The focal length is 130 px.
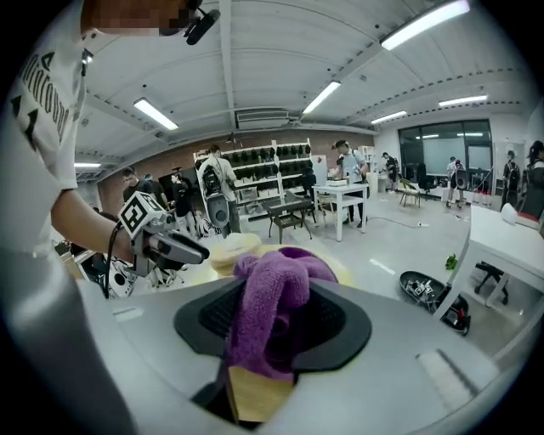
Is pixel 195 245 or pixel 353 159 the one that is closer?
pixel 195 245

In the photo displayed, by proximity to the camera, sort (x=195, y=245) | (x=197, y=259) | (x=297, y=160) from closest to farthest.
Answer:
(x=197, y=259) < (x=195, y=245) < (x=297, y=160)

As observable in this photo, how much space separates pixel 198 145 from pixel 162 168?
132.1 cm

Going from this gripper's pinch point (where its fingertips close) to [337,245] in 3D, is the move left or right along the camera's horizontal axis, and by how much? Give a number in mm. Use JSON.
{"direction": "right", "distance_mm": 939}

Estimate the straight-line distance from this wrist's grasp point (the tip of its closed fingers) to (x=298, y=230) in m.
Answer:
2.383

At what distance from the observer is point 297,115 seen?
323.9 cm

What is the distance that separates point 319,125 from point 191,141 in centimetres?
388.5

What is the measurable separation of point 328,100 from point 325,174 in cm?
208.1

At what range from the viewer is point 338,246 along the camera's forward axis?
1708 mm

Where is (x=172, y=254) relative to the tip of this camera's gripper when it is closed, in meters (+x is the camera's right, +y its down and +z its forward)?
(-0.180, 0.022, 0.085)

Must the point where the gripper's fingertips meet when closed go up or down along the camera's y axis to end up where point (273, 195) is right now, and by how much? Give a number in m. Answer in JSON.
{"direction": "up", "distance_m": 0.524}

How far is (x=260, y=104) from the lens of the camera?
2538 mm

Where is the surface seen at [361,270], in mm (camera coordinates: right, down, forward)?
(980, 642, 1197)

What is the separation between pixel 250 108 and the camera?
7.831 feet

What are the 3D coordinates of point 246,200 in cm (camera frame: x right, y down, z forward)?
(-70.6, -33.7, 317.1)

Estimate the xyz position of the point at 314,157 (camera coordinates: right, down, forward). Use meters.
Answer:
(1.174, -1.606, 3.413)

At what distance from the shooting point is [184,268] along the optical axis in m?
1.684

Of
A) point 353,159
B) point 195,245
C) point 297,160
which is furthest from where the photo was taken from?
point 297,160

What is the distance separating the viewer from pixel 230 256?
0.435m

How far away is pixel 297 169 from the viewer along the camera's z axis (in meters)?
3.364

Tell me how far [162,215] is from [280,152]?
131.90 inches

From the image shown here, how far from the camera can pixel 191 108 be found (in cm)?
200.3

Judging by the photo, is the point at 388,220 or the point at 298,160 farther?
the point at 298,160

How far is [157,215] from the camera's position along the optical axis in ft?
0.692

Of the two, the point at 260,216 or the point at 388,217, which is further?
the point at 260,216

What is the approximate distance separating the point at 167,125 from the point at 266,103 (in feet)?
7.437

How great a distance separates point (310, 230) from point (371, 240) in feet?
3.451
